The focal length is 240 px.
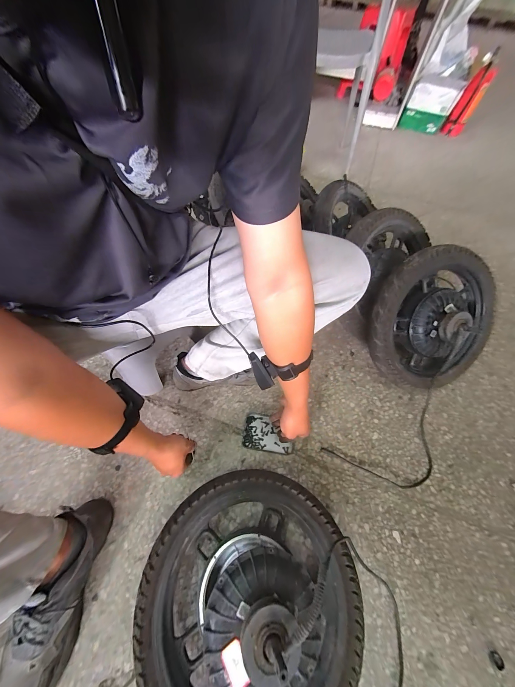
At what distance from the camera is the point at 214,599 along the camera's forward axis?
1.174 ft

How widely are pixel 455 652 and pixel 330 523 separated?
0.32 m

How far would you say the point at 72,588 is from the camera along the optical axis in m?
0.42

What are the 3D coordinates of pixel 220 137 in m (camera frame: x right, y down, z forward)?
(-0.031, -0.175, 0.205)

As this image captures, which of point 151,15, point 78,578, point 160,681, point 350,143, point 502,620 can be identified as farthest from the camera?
point 350,143

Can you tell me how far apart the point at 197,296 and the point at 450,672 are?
80.8cm

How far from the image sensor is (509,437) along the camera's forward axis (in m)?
0.65

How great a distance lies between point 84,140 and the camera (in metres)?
0.18

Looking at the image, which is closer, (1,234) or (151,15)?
(151,15)

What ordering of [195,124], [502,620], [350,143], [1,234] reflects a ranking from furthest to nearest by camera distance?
1. [350,143]
2. [502,620]
3. [195,124]
4. [1,234]

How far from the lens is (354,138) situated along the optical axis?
3.863 feet

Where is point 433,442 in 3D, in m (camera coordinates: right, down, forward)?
(0.468, 0.264, 0.642)

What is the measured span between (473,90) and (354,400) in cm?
223.8

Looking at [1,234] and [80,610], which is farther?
[80,610]

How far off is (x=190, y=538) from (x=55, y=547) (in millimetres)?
219

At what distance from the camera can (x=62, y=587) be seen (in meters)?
0.40

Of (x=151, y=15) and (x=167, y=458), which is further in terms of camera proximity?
(x=167, y=458)

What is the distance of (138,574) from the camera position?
0.49 metres

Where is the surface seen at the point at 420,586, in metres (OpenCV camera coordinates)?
(0.335, 0.499, 0.496)

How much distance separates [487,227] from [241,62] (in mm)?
1550

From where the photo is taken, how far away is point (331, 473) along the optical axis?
59.6cm

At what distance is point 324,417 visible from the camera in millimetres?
669

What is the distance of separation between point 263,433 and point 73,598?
453mm
